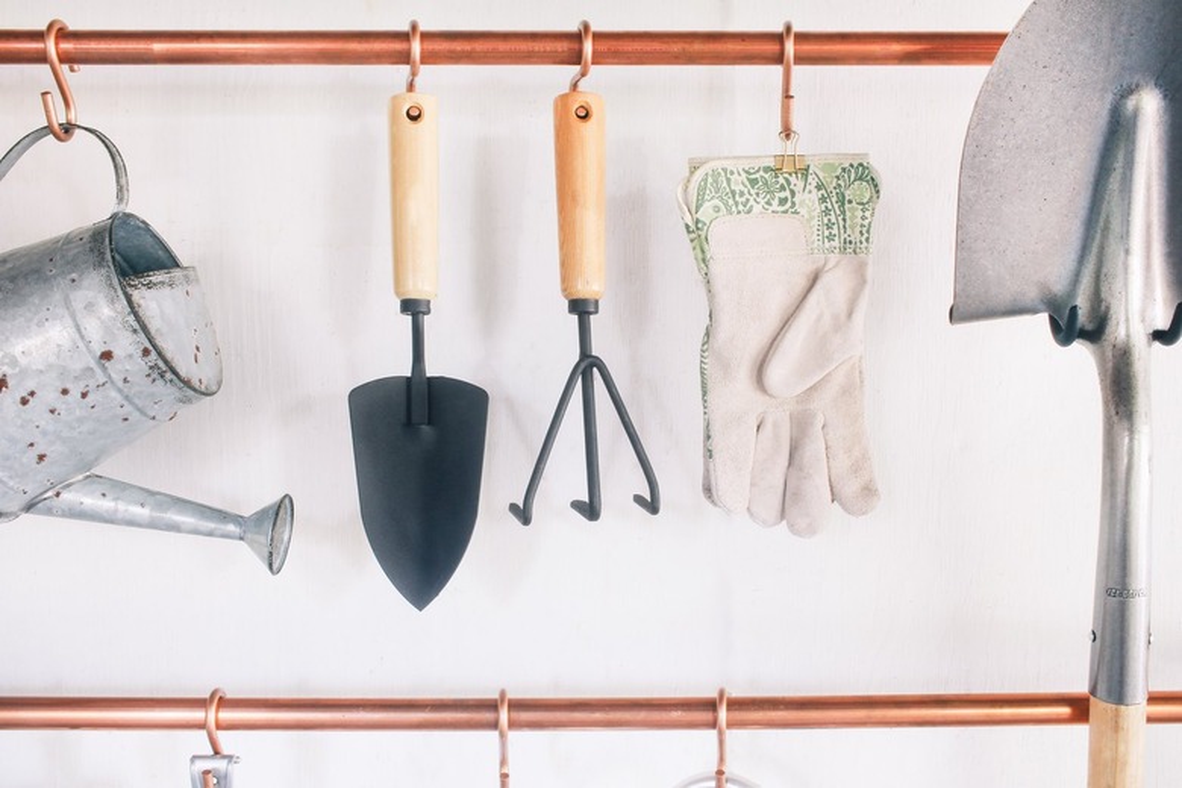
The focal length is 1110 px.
Prompt: Say the depth of the watering can spout. Answer in millimeters. Digits only.
Response: 655

Prompt: Tell me how far into the scene the gardening glove at pixel <784, 337> sits, measured from the camera. Answer in millimeters. Digits only.
Response: 677

Prompt: For this image, determine the depth of the shovel at pixel <417, 406>. Answer in millimeters. Digits only.
Response: 685

Prompt: From this vantage point, how far off is the surface at <817, 338>, in millimeters? Digits only.
Response: 682

Prompt: how far is the watering can spout at pixel <171, 515> from the shovel at pixel <417, 406> in real life
Answer in millimeters. Digits only.
Response: 157

Prompt: I'd like the distance from the camera to the surface at <540, 93>. Answer in millimeters. Digits only.
Response: 721

Prompt: How far is the gardening glove at pixel <784, 337> away from the surface at <817, 338>, in millimeters? Digits only.
Response: 22

Prompt: What's the depth to the surface at <800, 50>, in millimeters? Digits only.
Response: 644

